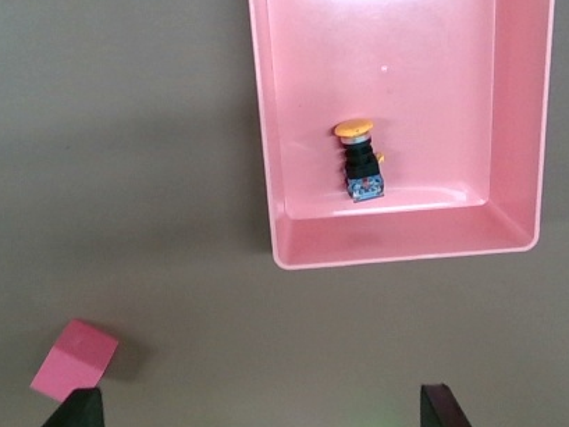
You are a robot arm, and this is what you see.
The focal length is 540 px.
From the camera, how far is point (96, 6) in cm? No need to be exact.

51 cm

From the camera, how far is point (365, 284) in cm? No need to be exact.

61 cm

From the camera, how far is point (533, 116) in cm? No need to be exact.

46 cm

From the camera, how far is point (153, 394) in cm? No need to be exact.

66 cm

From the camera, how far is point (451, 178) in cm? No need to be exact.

56 cm

